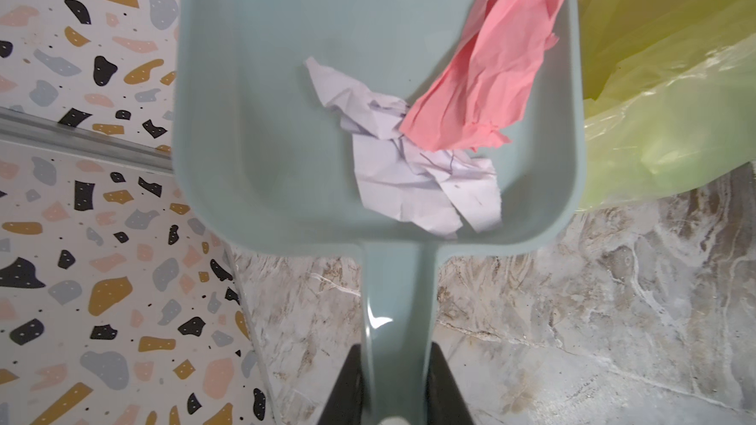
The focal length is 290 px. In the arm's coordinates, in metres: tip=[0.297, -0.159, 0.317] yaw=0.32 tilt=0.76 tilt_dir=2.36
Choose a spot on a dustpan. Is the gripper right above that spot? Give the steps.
Dustpan: at (271, 106)
Where the gripper would land: (388, 366)
Error right in the image ≈ -0.037 m
Error up in the image ≈ 0.083 m
Image right, in the arm's axes = (cos(yaw), sin(yaw)) = (cos(0.32), sin(0.32)) = (0.949, 0.315)
Image up, in the arm's axes = (-sin(yaw), cos(yaw)) = (-0.315, 0.949)
Move = error right · image right + error up · image up = -0.037 · (0.949, 0.315) + 0.083 · (-0.315, 0.949) = (-0.061, 0.067) m
Target = tip + move = (0.297, -0.159) + (-0.061, 0.067) = (0.236, -0.092) m
Distance to move = √((-0.061)² + 0.067²) = 0.091 m
Lined up (within 0.02 m)? 0.091 ≥ 0.02, so no
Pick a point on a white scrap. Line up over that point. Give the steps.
White scrap: at (408, 177)
Where the gripper would land: (388, 366)
Error right in the image ≈ 0.005 m
Error up in the image ≈ 0.060 m
Image right, in the arm's axes = (cos(yaw), sin(yaw)) = (cos(0.32), sin(0.32)) = (0.949, 0.315)
Image up, in the arm's axes = (-sin(yaw), cos(yaw)) = (-0.315, 0.949)
Move = error right · image right + error up · image up = 0.005 · (0.949, 0.315) + 0.060 · (-0.315, 0.949) = (-0.014, 0.059) m
Target = tip + move = (0.297, -0.159) + (-0.014, 0.059) = (0.283, -0.100) m
Distance to move = √((-0.014)² + 0.059²) = 0.061 m
Lined up to begin with (within 0.02 m)? 0.061 ≥ 0.02, so no
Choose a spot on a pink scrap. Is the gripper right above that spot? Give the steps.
Pink scrap: at (487, 75)
Where the gripper would land: (388, 366)
Error right in the image ≈ 0.036 m
Error up in the image ≈ 0.096 m
Image right, in the arm's axes = (cos(yaw), sin(yaw)) = (cos(0.32), sin(0.32)) = (0.949, 0.315)
Image up, in the arm's axes = (-sin(yaw), cos(yaw)) = (-0.315, 0.949)
Move = error right · image right + error up · image up = 0.036 · (0.949, 0.315) + 0.096 · (-0.315, 0.949) = (0.004, 0.102) m
Target = tip + move = (0.297, -0.159) + (0.004, 0.102) = (0.301, -0.057) m
Distance to move = √(0.004² + 0.102²) = 0.102 m
Lined up (within 0.02 m)? 0.102 ≥ 0.02, so no
